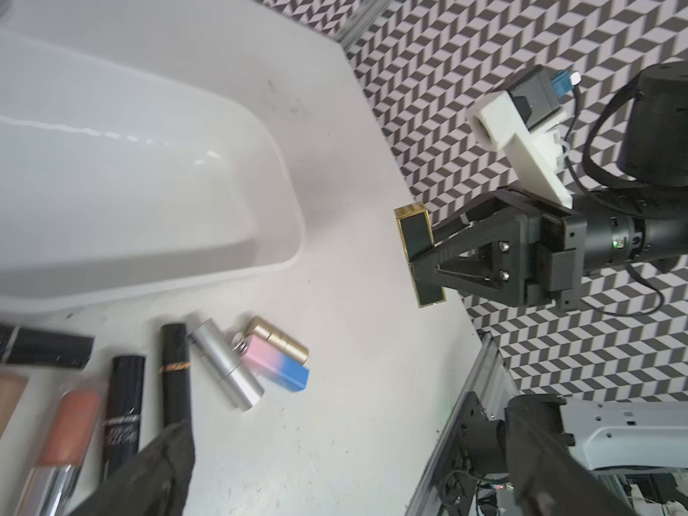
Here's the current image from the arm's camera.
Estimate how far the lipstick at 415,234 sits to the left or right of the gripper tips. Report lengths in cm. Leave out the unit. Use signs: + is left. -6.2
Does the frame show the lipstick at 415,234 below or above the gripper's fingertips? above
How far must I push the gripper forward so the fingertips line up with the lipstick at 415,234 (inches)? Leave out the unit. 6.3
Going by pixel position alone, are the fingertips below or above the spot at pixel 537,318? below
